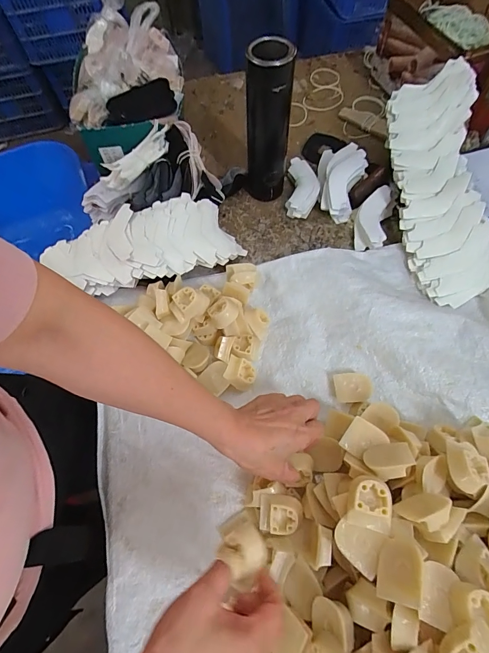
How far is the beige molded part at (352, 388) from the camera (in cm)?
45.9
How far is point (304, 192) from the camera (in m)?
0.599
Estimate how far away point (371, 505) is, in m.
0.318
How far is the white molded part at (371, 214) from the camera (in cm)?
57.8
